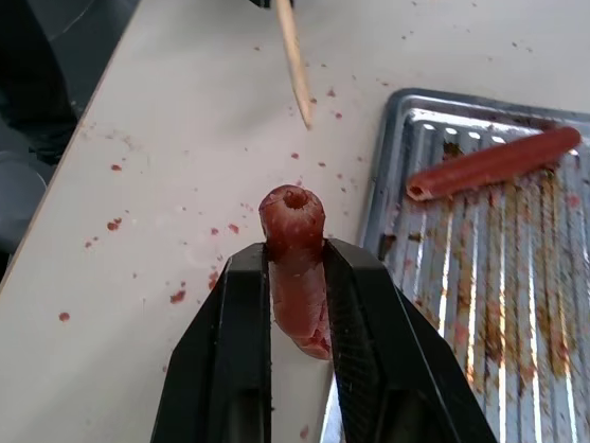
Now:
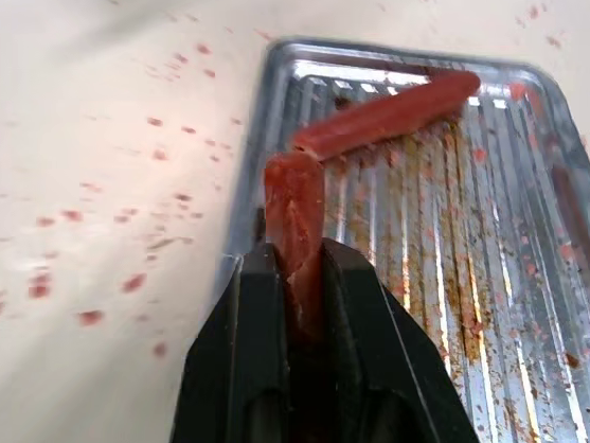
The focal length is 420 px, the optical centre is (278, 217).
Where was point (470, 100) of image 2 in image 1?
[569, 152]
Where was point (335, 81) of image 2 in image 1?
[445, 127]
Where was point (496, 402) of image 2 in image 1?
[577, 414]
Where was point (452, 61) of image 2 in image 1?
[554, 116]
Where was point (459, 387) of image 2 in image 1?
[539, 396]
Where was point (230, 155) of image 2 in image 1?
[355, 187]
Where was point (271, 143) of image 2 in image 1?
[390, 180]
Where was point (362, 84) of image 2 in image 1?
[470, 131]
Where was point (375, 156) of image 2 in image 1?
[478, 197]
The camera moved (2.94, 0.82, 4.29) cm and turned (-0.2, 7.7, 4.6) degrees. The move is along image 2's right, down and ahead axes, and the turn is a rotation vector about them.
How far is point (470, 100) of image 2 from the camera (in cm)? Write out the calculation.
Match in image 1: (569, 152)
Lens distortion: small
Without the rotation = (569, 152) rotated by (0.2, -7.7, -4.6) degrees = (487, 136)
Parallax in y = 136 − 100 = 36 px
Pixels from centre = 136 − 217 = -81 px
Depth = (focal length × move down − pixels from centre × move ahead) / parallax = (420 × 0.82 − (-81) × 4.29) / 36 = (344.4 − (-347.49)) / 36 = 691.89 / 36 = 19.2 cm
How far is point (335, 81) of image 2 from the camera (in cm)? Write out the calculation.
Match in image 1: (445, 127)
Lens distortion: small
Without the rotation = (445, 127) rotated by (0.2, -7.7, -4.6) degrees = (375, 119)
Parallax in x = 375 − 335 = 40 px
Pixels from centre = 375 − 278 = 97 px
Depth = (focal length × move right − pixels from centre × move ahead) / parallax = (420 × 2.94 − 97 × 4.29) / 40 = (1234.8 − 416.13) / 40 = 818.67 / 40 = 20.5 cm
